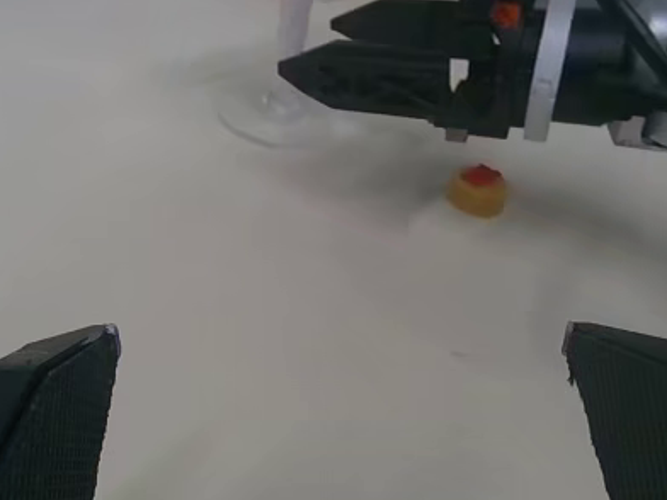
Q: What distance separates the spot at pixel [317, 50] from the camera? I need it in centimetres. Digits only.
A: 28.9
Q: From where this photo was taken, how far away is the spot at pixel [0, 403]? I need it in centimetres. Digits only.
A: 6.8
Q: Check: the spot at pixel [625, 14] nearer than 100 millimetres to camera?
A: No
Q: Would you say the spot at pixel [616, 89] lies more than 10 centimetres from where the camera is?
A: Yes
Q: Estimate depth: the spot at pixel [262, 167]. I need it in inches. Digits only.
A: 13.1
